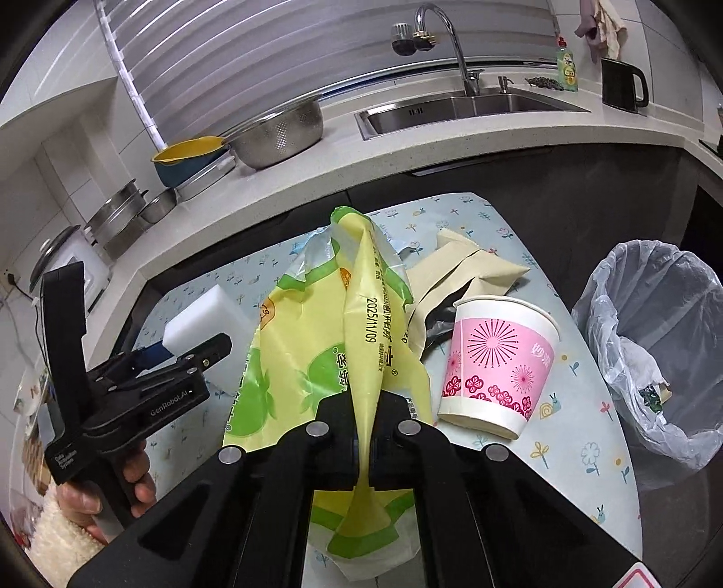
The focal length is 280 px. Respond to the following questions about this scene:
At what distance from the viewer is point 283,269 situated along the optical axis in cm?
38.3

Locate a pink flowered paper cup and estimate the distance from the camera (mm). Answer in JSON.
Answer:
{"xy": [497, 367], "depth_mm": 152}

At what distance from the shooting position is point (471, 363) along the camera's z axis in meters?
0.164

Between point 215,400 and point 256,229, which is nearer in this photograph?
point 215,400

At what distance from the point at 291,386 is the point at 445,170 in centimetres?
42.8

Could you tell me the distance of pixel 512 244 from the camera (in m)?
0.274

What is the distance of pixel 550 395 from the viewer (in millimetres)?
164

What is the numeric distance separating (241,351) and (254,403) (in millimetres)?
96

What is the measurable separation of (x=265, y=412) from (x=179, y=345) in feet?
0.382

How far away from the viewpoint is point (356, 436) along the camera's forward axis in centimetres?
8.3

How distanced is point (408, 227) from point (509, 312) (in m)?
0.214

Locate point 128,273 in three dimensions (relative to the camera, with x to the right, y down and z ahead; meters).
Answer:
(-0.579, -0.076, 0.509)

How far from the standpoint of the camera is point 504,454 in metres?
0.064

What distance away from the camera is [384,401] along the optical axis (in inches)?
3.91

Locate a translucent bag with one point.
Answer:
(651, 344)

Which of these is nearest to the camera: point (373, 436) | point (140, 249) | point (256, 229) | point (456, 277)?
point (373, 436)

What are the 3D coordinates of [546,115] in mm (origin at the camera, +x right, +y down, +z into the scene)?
(376, -386, 380)

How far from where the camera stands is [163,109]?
2.196 feet

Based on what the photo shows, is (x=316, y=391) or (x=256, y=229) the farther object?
(x=256, y=229)

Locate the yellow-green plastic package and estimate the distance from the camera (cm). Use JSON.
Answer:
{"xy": [362, 326], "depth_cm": 10.2}
